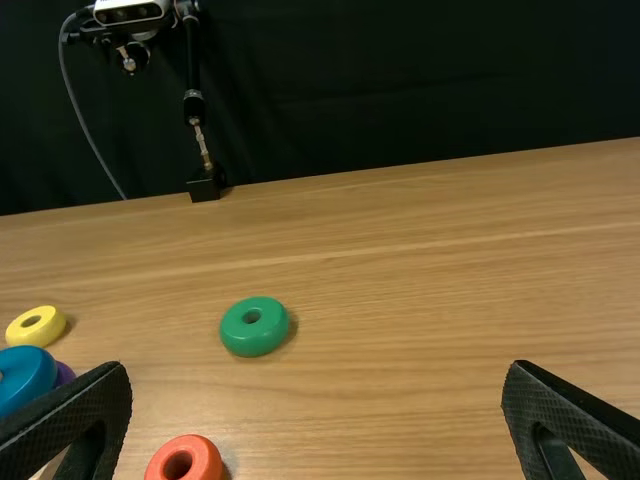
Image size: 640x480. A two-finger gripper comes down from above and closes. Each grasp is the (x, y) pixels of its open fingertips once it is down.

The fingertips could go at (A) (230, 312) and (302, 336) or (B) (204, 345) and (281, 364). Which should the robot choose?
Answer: A

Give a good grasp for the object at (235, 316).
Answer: [[210, 347], [300, 316]]

